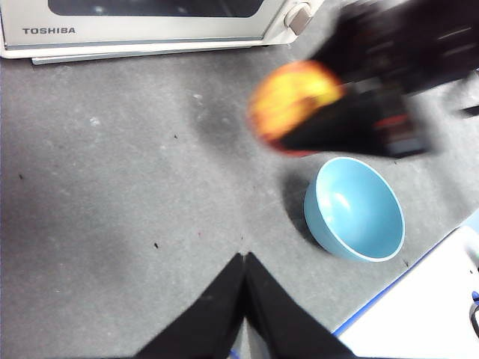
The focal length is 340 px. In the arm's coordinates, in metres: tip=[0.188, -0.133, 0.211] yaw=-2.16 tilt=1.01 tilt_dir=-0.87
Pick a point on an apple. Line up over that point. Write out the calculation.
Apple: at (296, 105)
Going straight down, the gripper lands at: (149, 343)
Offset right in the picture ≈ 0.050 m
Offset up in the picture ≈ 0.128 m
Picture right, in the arm's axes = (cos(yaw), sin(yaw)) = (cos(-2.16), sin(-2.16)) = (-0.556, -0.831)
Picture up, in the arm's axes = (-sin(yaw), cos(yaw)) = (0.831, -0.556)
Move = offset right × picture right + offset up × picture up = 0.050 × (-0.556, -0.831) + 0.128 × (0.831, -0.556) = (0.079, -0.113) m
Target = tip + move = (0.188, -0.133) + (0.079, -0.113) = (0.267, -0.246) m
Length of the move = √(0.079² + (-0.113)²) = 0.138 m
Lined up to begin with (within 0.02 m)? 0.138 ≥ 0.02, so no
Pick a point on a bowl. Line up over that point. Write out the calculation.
Bowl: at (355, 209)
Going straight down, the gripper lands at: (149, 343)
Offset right in the picture ≈ 0.228 m
Offset up in the picture ≈ 0.162 m
Picture right, in the arm's axes = (cos(yaw), sin(yaw)) = (cos(-2.16), sin(-2.16)) = (-0.556, -0.831)
Picture up, in the arm's axes = (-sin(yaw), cos(yaw)) = (0.831, -0.556)
Move = offset right × picture right + offset up × picture up = 0.228 × (-0.556, -0.831) + 0.162 × (0.831, -0.556) = (0.008, -0.280) m
Target = tip + move = (0.188, -0.133) + (0.008, -0.280) = (0.196, -0.413) m
Length of the move = √(0.008² + (-0.280)²) = 0.280 m
Lined up to begin with (within 0.02 m)? 0.280 ≥ 0.02, so no
